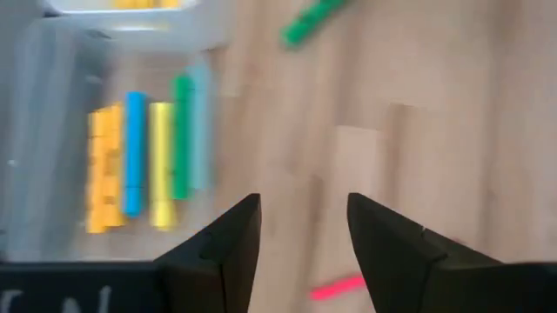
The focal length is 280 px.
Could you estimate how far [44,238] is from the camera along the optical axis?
24.7cm

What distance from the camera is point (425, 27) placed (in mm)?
264

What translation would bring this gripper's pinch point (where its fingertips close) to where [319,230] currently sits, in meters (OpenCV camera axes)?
(0.026, 0.047, 0.151)

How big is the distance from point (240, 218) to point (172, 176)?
0.196 m

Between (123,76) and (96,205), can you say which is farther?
(123,76)

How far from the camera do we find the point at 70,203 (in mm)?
274

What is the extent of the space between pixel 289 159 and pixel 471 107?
0.567 feet

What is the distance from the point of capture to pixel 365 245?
8.8cm

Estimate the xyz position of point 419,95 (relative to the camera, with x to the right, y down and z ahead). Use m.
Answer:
(0.128, -0.059, 0.260)

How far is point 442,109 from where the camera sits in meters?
0.257

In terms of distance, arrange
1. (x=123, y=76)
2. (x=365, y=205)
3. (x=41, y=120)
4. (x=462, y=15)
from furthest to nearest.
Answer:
(x=123, y=76), (x=462, y=15), (x=41, y=120), (x=365, y=205)

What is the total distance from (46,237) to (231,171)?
174 mm

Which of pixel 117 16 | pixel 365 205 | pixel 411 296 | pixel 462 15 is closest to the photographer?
pixel 411 296

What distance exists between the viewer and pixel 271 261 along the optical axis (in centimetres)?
26.3

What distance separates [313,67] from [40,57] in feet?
0.757

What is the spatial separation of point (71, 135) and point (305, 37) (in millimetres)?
249

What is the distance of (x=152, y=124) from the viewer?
0.891 feet

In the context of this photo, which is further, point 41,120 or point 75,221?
point 75,221

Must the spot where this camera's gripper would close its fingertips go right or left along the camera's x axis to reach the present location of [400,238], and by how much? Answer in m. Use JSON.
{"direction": "right", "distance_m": 0.019}

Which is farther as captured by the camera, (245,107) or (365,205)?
(245,107)

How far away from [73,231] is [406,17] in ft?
1.253

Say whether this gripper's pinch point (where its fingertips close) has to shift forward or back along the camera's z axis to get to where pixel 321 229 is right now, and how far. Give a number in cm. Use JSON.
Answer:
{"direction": "forward", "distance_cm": 15.1}

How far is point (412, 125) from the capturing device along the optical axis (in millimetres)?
259

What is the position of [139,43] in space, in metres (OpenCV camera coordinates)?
(-0.133, -0.108, 0.263)

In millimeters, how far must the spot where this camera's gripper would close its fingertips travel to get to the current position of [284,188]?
158

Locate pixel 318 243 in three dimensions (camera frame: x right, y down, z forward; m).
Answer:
(0.034, 0.078, 0.260)

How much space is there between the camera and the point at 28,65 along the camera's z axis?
21.9cm
